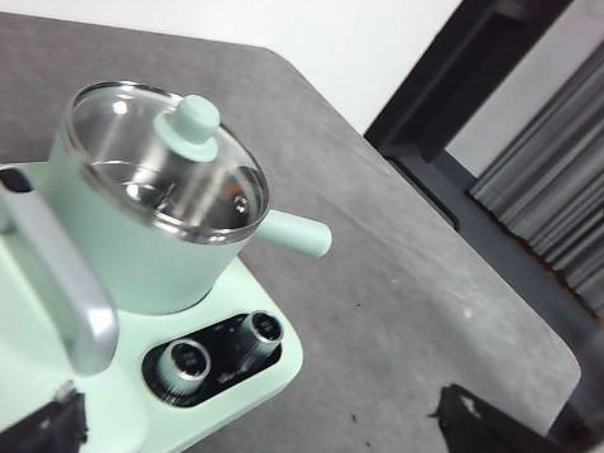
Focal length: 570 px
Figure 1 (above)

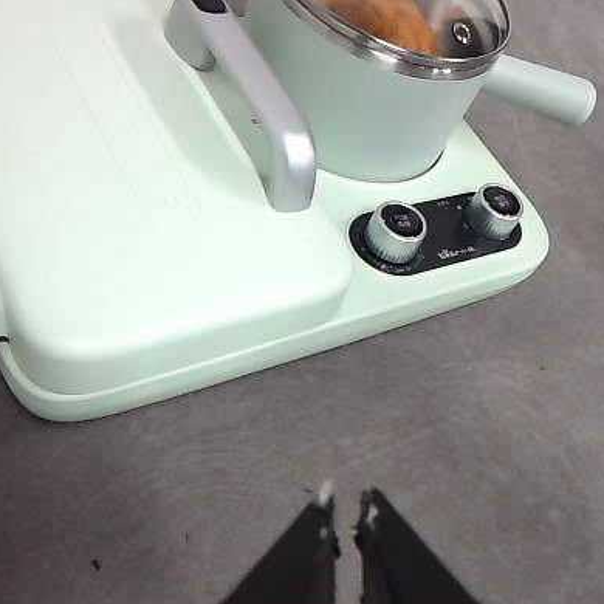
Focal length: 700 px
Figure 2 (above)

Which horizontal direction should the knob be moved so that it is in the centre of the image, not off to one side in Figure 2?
left

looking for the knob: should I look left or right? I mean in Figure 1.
left

